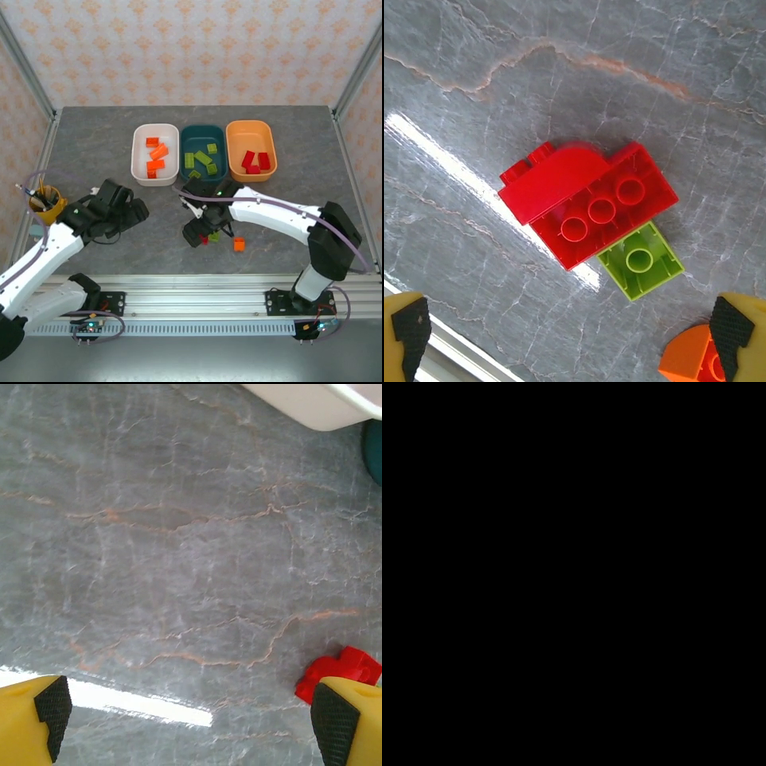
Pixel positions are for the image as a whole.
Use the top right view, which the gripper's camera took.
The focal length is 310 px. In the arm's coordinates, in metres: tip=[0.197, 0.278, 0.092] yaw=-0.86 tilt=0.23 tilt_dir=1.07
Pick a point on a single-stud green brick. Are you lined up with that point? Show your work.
Single-stud green brick: at (640, 261)
Spot straight below the gripper: (579, 233)
Error right in the image ≈ 0.030 m
Error up in the image ≈ -0.016 m
Image right, in the arm's axes = (cos(yaw), sin(yaw)) = (cos(-0.86), sin(-0.86)) = (0.652, -0.758)
Image up, in the arm's axes = (-sin(yaw), cos(yaw)) = (0.758, 0.652)
Move = error right × image right + error up × image up = 0.030 × (0.652, -0.758) + (-0.016) × (0.758, 0.652) = (0.007, -0.033) m
New position = tip + move = (0.197, 0.278) + (0.007, -0.033) = (0.204, 0.245) m
Distance to move = √(0.007² + (-0.033)²) = 0.034 m
Lined up (within 0.02 m)? 0.034 ≥ 0.02, so no
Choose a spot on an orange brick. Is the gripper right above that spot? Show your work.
Orange brick: at (689, 364)
Spot straight below the gripper: (579, 233)
Error right in the image ≈ 0.059 m
Error up in the image ≈ -0.074 m
Image right, in the arm's axes = (cos(yaw), sin(yaw)) = (cos(-0.86), sin(-0.86)) = (0.652, -0.758)
Image up, in the arm's axes = (-sin(yaw), cos(yaw)) = (0.758, 0.652)
Move = error right × image right + error up × image up = 0.059 × (0.652, -0.758) + (-0.074) × (0.758, 0.652) = (-0.018, -0.093) m
New position = tip + move = (0.197, 0.278) + (-0.018, -0.093) = (0.179, 0.185) m
Distance to move = √((-0.018)² + (-0.093)²) = 0.095 m
Lined up (within 0.02 m)? 0.095 ≥ 0.02, so no
